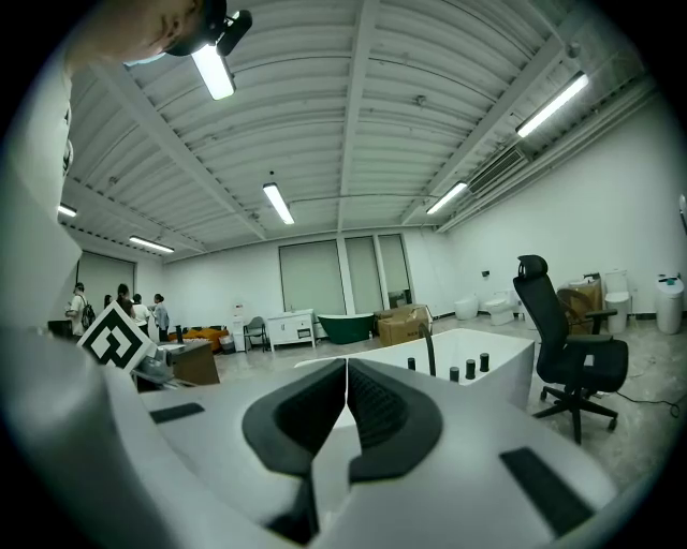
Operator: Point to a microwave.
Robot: No microwave in this image.
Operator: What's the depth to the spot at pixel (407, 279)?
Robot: 4.43 metres.
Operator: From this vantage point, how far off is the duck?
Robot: No duck in this image.
